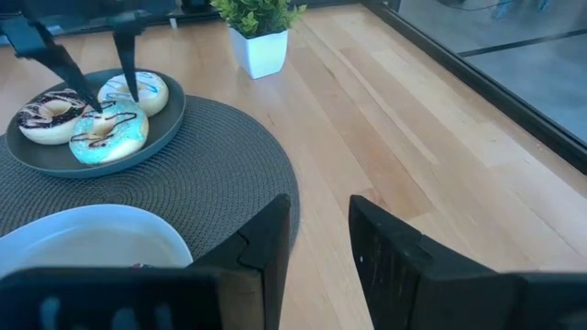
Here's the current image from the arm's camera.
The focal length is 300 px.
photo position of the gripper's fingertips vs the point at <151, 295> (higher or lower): higher
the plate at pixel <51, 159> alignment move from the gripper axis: 28.7 cm left and 5.6 cm down
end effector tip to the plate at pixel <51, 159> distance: 36.7 cm
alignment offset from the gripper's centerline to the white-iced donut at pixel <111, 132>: 21.2 cm left and 2.4 cm down
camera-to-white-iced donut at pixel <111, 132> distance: 32.6 cm
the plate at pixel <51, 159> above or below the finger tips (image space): above
